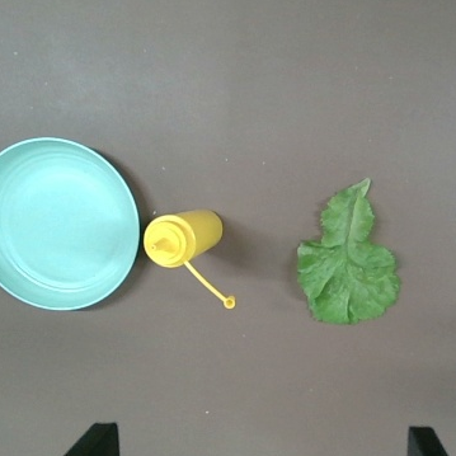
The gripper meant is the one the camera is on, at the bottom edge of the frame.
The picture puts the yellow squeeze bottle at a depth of 43.5 cm.
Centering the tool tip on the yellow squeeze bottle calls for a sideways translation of 8.9 cm to the left.
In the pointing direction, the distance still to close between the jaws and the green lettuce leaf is 41.0 cm.
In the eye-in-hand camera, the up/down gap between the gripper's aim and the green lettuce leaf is 0.5 cm up.
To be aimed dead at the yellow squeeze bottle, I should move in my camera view up.
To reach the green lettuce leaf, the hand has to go right.
